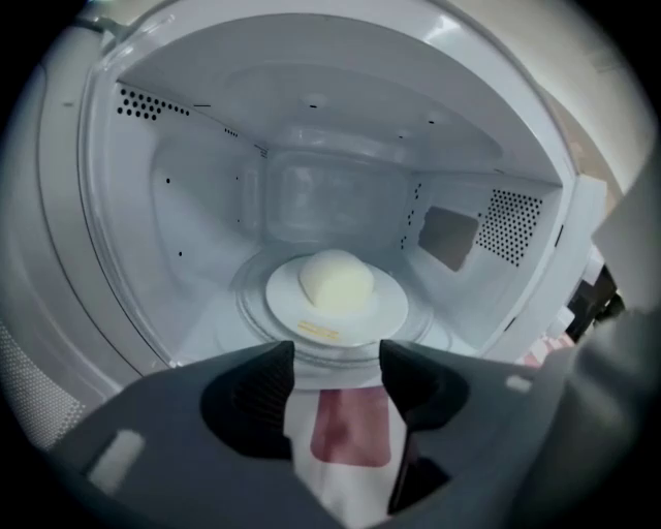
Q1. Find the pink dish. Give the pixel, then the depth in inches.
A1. This photo doesn't show any pink dish.

Q2. The spot at (x=262, y=201) is how far from the camera?
A2. Depth: 10.5 in.

Q3. How far is the spot at (x=246, y=207) from me, looking through this camera?
A3. I'd estimate 9.2 in.

Q4. is the camera less than 9.6 in away from the dish
(yes/no)
A4. yes

